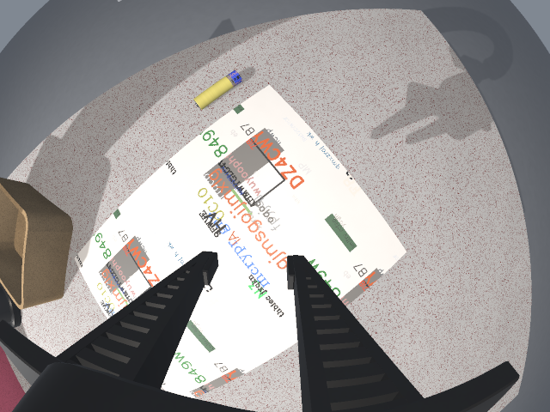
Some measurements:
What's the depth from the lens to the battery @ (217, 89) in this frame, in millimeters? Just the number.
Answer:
199
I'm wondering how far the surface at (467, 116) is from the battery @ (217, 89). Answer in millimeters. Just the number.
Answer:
291
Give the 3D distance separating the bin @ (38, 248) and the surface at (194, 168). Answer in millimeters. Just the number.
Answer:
199
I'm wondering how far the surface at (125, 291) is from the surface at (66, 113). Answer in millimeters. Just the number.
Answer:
1648
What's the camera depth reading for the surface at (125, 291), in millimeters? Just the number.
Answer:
196
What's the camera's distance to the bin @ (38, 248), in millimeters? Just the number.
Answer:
152
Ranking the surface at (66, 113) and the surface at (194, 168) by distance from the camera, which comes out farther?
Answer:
surface at (66, 113)
